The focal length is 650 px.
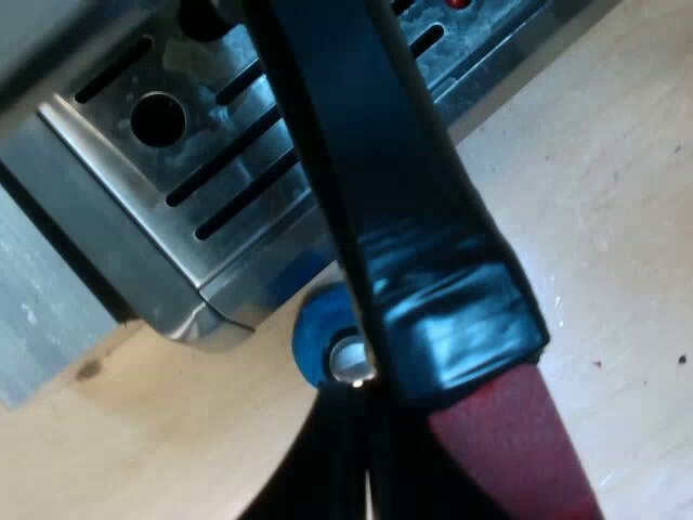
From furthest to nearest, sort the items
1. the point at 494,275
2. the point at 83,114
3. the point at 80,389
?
the point at 80,389
the point at 83,114
the point at 494,275

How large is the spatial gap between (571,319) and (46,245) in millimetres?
219

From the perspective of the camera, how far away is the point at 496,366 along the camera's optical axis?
0.09m

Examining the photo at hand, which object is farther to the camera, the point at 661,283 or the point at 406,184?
the point at 661,283

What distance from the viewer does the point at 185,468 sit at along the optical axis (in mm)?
290

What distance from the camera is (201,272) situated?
23.4 cm

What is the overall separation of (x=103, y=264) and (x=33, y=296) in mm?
29

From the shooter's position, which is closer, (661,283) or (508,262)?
(508,262)

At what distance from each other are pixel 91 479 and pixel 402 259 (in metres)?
0.25

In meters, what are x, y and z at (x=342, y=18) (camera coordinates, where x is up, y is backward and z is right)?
(0.038, -0.097, -0.002)

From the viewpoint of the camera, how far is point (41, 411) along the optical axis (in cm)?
28.6

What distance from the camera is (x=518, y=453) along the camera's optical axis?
0.289 feet

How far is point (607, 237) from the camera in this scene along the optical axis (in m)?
0.30

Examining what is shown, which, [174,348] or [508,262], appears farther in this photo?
[174,348]

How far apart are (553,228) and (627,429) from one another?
3.85 inches

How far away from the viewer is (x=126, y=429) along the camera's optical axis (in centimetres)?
28.8

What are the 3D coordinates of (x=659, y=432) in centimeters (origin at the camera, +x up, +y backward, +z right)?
(-7.1, -30.2, 13.9)

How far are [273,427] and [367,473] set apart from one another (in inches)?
8.02

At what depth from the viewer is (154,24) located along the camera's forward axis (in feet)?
0.77

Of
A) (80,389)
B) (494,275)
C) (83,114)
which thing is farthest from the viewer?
(80,389)

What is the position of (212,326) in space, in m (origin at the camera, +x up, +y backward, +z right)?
(-0.019, -0.247, -0.054)

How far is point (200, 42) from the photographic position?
23.4cm
